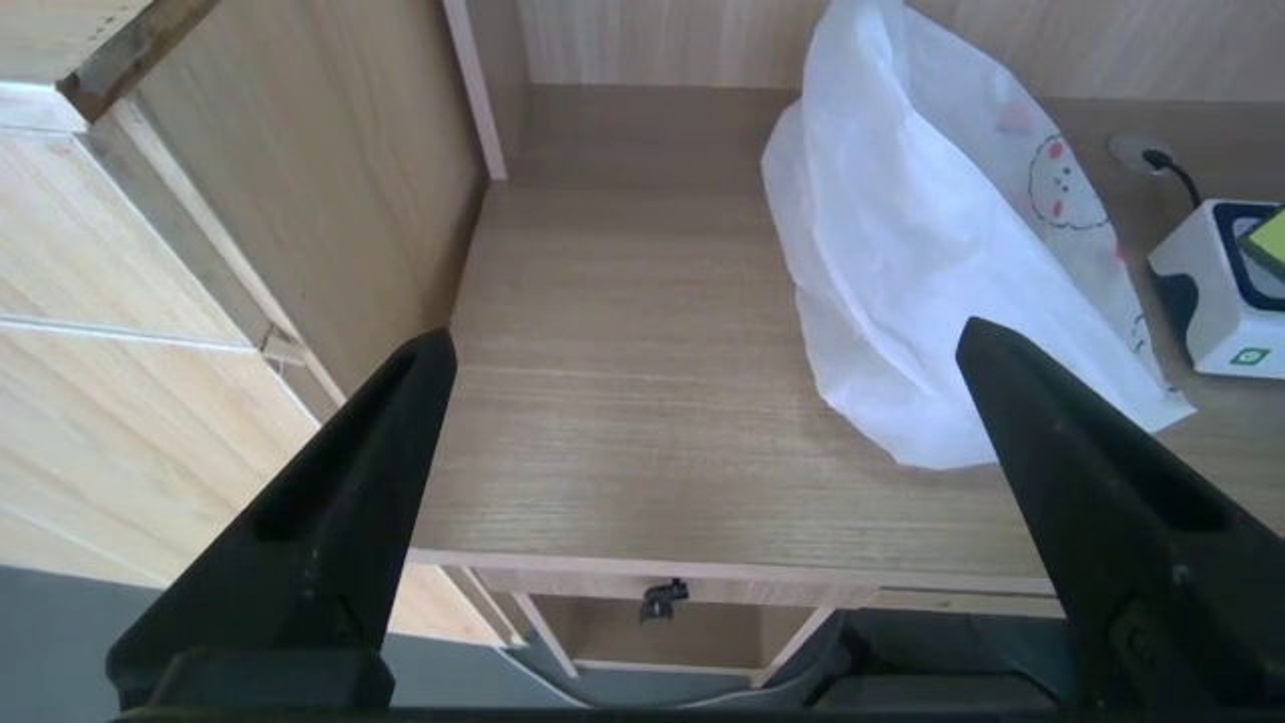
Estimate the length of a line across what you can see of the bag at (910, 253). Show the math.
Real size ≈ 21.9 cm
Edge pixels: (797, 305), (1084, 176)
Size in pixels = √((1084 - 797)² + (305 - 176)²) = 315 px
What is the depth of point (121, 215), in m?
0.260
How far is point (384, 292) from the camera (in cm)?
43.4
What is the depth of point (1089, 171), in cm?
56.5
